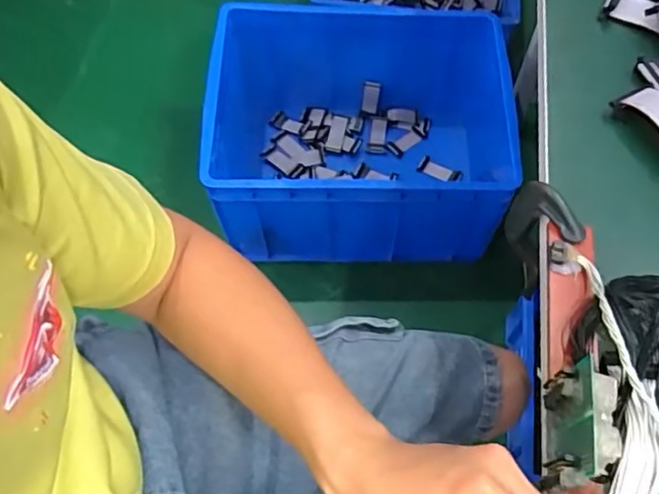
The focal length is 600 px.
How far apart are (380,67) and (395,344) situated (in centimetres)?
88.1

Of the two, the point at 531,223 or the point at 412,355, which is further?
the point at 412,355

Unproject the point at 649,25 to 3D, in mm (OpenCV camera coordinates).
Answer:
(283, -196, 511)

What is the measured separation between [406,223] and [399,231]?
42mm

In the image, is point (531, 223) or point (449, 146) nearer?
point (531, 223)

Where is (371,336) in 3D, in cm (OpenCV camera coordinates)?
(4.4, 9.2, 61.2)

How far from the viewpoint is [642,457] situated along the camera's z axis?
31.4 cm

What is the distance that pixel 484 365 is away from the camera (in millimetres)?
604

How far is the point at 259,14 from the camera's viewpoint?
4.033ft

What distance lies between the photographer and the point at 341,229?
1.153 metres

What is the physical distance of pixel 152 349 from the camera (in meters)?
0.525

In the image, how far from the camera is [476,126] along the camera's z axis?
4.438 ft

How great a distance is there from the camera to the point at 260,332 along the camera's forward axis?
1.326ft

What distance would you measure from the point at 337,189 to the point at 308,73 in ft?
1.485

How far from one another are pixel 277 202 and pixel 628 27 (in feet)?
2.164

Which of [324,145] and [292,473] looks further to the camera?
[324,145]

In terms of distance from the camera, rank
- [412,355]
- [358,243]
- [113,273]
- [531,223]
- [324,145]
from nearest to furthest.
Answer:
[113,273], [531,223], [412,355], [358,243], [324,145]

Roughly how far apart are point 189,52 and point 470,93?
0.919 metres

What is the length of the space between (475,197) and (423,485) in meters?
0.777

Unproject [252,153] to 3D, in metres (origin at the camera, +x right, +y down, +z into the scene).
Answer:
(-0.168, -0.206, 1.368)

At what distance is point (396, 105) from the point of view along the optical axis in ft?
4.663

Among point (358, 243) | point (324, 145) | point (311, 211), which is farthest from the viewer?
point (324, 145)

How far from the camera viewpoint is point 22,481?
30.4cm
